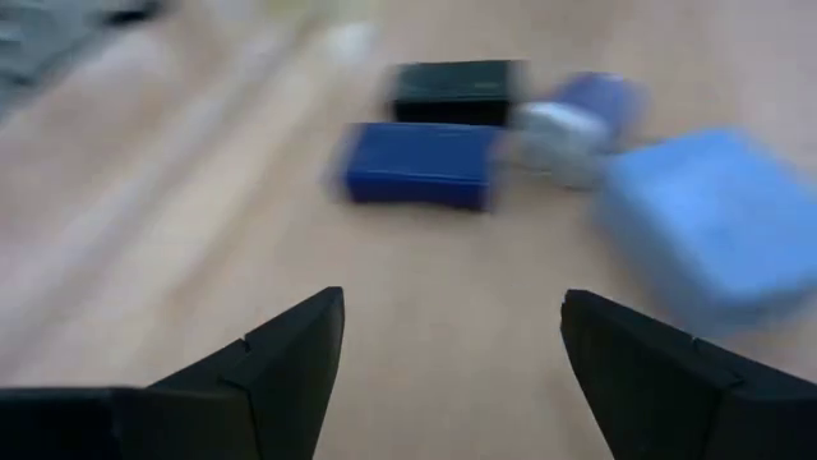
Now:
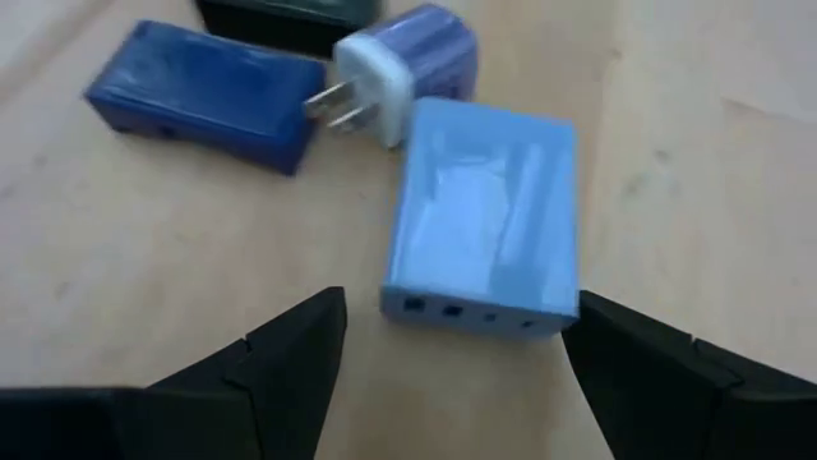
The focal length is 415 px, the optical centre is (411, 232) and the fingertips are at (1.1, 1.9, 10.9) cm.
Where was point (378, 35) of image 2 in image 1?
[561, 99]
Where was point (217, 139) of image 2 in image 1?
[433, 192]
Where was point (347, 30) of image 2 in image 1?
[509, 103]
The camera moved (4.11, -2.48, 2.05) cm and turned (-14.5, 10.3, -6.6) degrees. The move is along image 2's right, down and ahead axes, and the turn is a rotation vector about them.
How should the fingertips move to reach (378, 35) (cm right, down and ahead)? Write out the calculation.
In image 1: (561, 99)
Lens distortion: small
With the camera's turn undone = (561, 99) rotated by (14.5, -10.3, 6.6) degrees = (514, -3)
Parallax in x = 514 - 378 = 136 px
Pixels from centre = 514 - 411 = 103 px
Depth = (focal length · move right - pixels from centre · move ahead) / parallax = (415 · 4.11 - 103 · 2.05) / 136 = (1705.65 - 211.15) / 136 = 1494.5 / 136 = 11.0 cm
Right of the camera = (x - centre x) · depth / focal length = (378 - 411) · 11.0 / 415 = -0.9 cm
Down from the camera = (y - centre y) · depth / focal length = (35 - 232) · 11.0 / 415 = -5.2 cm
Offset = (right, down, depth) - fingertips = (-0.9, -5.2, 11.0) - (1.1, 1.9, 10.9) = (-2.0, -7.1, 0.1) cm
Would closing now pinch that exact spot? no
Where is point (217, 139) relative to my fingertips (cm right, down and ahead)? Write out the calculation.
In image 1: (433, 192)
Lens distortion: small
With the camera's turn undone = (433, 192) rotated by (14.5, -10.3, 6.6) degrees = (368, 79)
Parallax in x = 368 - 217 = 151 px
Pixels from centre = 368 - 411 = -43 px
Depth = (focal length · move right - pixels from centre · move ahead) / parallax = (415 · 4.11 - (-43) · 2.05) / 151 = (1705.65 - (-88.15)) / 151 = 1793.8 / 151 = 11.9 cm
Right of the camera = (x - centre x) · depth / focal length = (217 - 411) · 11.9 / 415 = -5.6 cm
Down from the camera = (y - centre y) · depth / focal length = (139 - 232) · 11.9 / 415 = -2.7 cm
Offset = (right, down, depth) - fingertips = (-5.6, -2.7, 11.9) - (1.1, 1.9, 10.9) = (-6.7, -4.6, 1.0) cm
Would closing now pinch that exact spot? no
